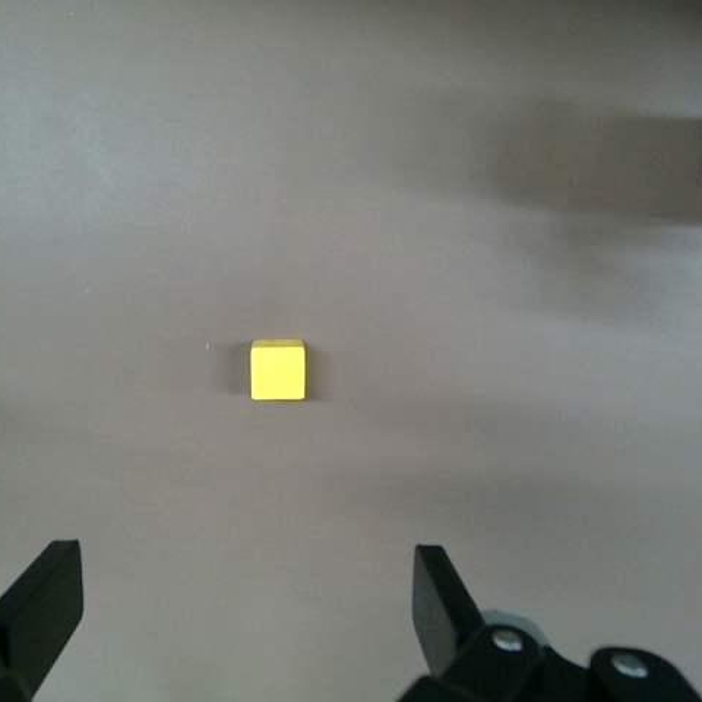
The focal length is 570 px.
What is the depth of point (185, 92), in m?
0.527
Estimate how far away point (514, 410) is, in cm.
57.8
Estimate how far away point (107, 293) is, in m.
0.561
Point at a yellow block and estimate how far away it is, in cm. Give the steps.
Pixel: (278, 359)
Opposite edges: (277, 340), (277, 398)
Apparent size = 398 - 340 = 58 px
Physical size: about 5.5 cm
Distance = focal length * physical size / apparent size = 570 * 5.5 / 58 = 54.1 cm
